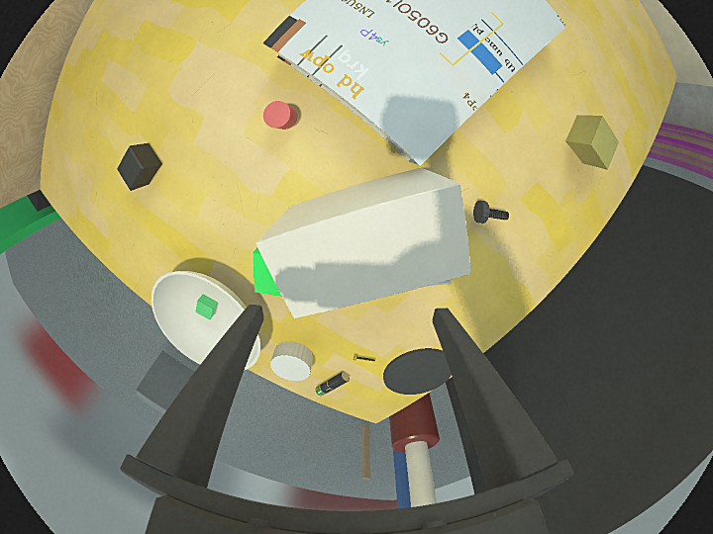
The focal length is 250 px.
### Compare the cap at (291, 361) with the cylinder at (279, 115): which one is closer to the camera?
the cylinder

### Camera distance of point (568, 310)? Give it in centimetres. A rough figure will do.
about 42 centimeters

### Between point (497, 150) and the bowl at (189, 324), which is nearer the lens?
point (497, 150)

### What is the distance between the camera and the block at (368, 242)? Give it in centimetres. A rough figure will do.
about 12 centimeters

### Would you say the bolt at (484, 213) or the book at (414, 58) is farther from the camera?
the bolt

### Need depth of point (243, 111) from the camera. Give it in centimetres. A rough figure will do.
about 16 centimeters

### Estimate depth: point (505, 205). Give it in centimetres. A rough figure will do.
about 19 centimeters

### Find the real distance, not the image one, between the cylinder at (279, 115) and the bowl at (189, 324). Give it in centimetres. A rough figure will do.
about 25 centimeters

